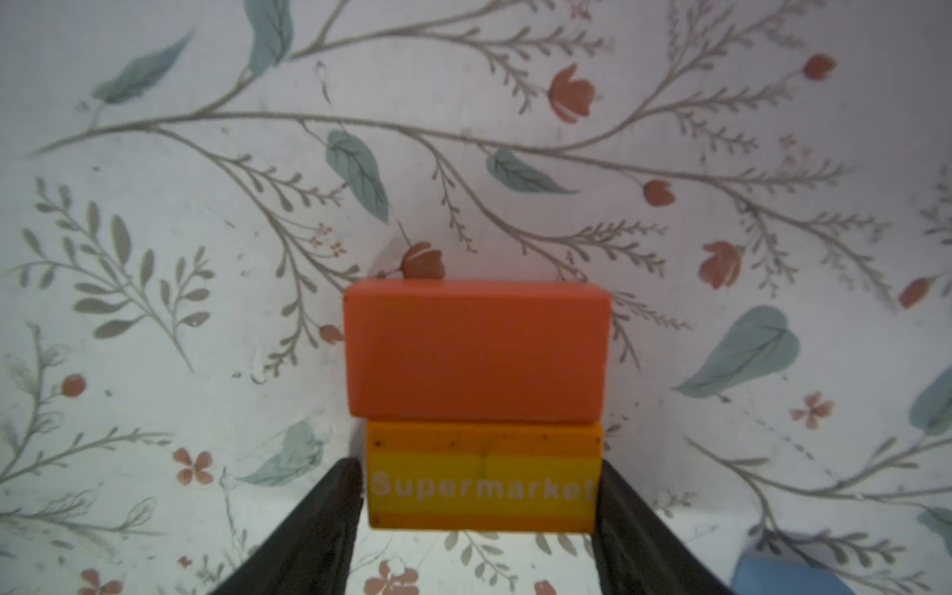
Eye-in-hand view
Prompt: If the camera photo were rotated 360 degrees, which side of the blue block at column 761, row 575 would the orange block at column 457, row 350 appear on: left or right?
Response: Left

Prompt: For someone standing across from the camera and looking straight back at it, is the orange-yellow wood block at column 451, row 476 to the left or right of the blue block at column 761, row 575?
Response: Right

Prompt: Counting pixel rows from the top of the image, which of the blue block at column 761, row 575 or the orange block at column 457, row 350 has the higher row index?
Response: The blue block

